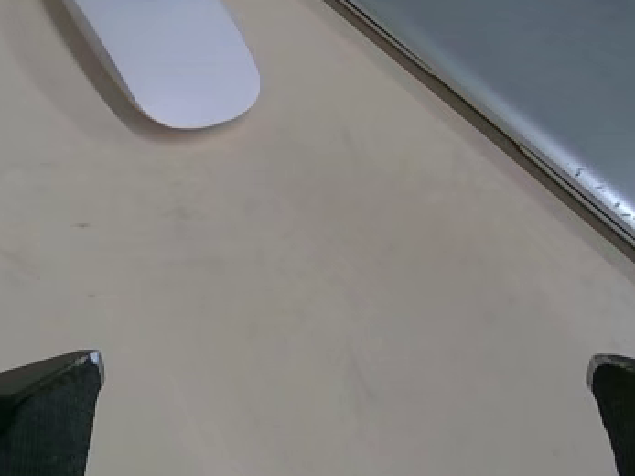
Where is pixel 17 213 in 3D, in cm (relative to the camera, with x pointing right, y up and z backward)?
(-9.5, 0.8, -22.2)

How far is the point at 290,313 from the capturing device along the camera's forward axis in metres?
0.22

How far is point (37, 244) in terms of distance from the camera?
21.6 cm

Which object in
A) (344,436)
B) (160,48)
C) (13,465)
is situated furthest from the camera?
(160,48)

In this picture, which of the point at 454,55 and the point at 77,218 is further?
the point at 454,55

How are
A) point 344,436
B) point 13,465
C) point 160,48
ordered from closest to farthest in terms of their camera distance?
point 13,465 → point 344,436 → point 160,48

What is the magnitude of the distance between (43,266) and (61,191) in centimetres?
3.1

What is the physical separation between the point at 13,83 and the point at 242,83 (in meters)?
0.08

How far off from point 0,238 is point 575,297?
19.4 centimetres

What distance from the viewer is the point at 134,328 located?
0.676 feet

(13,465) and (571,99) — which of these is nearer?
(13,465)

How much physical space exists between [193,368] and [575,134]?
0.20 metres

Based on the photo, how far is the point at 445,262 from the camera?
25.5 centimetres

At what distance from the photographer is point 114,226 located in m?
0.23

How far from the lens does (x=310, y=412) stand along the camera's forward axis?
0.20m

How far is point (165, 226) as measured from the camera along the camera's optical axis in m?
0.23

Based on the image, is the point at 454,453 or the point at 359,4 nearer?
the point at 454,453

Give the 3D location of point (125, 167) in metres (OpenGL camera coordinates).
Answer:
(-0.066, 0.024, -0.247)

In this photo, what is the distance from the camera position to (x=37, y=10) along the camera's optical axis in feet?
0.95

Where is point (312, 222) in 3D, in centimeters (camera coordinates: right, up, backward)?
(-0.3, 0.5, -25.2)

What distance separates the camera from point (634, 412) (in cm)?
9.1

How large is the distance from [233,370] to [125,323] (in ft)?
0.11

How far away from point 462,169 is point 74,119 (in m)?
0.15
